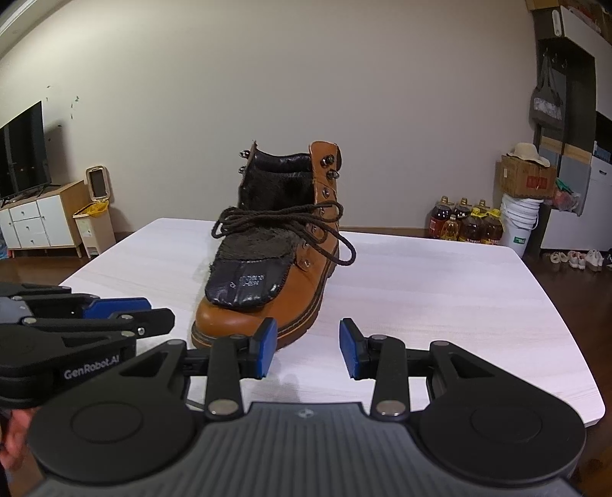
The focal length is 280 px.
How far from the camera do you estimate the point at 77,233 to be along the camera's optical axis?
5.914 feet

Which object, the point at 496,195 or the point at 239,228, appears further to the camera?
the point at 496,195

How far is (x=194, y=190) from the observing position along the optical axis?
74.45 inches

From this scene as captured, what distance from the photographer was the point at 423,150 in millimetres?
1719

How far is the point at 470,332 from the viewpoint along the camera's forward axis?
0.963 feet

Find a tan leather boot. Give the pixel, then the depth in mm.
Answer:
(302, 283), 283 mm

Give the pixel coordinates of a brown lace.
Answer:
[283, 221]

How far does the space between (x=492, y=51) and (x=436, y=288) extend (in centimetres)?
205.0

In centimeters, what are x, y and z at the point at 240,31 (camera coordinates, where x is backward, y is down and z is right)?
(-131.2, -143.8, -45.2)

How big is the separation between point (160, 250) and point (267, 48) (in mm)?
1613

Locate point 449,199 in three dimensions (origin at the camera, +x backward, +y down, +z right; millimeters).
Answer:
(-1884, -453, 1001)

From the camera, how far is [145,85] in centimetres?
145.5

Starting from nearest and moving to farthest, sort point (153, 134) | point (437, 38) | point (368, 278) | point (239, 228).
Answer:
1. point (239, 228)
2. point (368, 278)
3. point (437, 38)
4. point (153, 134)

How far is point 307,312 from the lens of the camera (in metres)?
0.282

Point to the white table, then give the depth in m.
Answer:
[440, 290], 0.370 m

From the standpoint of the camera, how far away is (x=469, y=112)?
154.7cm

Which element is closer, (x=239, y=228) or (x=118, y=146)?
(x=239, y=228)

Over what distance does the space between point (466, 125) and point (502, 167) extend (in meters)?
0.399

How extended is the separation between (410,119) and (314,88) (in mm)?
644

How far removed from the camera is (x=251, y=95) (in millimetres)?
1549

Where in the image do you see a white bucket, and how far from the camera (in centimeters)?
(520, 225), 164.7 centimeters

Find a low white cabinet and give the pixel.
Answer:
(34, 221)

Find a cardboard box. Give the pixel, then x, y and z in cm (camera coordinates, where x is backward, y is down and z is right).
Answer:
(528, 177), at (-147.3, -56.8, 147.2)
